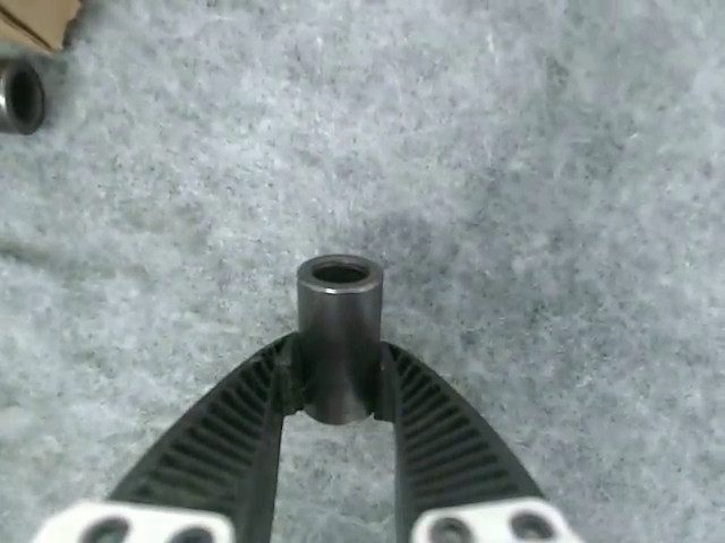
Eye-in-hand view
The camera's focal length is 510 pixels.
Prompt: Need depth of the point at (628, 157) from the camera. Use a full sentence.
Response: The image puts the point at (628, 157) at a depth of 15.0 cm.

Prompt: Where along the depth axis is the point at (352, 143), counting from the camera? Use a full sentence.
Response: The distance between the camera and the point at (352, 143) comes out to 14.3 cm.

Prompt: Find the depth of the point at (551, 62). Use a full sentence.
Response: The distance between the lens and the point at (551, 62) is 14.8 cm.

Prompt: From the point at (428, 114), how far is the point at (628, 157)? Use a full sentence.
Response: As the crow flies, the point at (428, 114) to the point at (628, 157) is 6.0 cm.

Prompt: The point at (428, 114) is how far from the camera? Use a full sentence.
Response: As far as I can tell, the point at (428, 114) is 14.5 cm from the camera.

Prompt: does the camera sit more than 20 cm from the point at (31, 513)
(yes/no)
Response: no

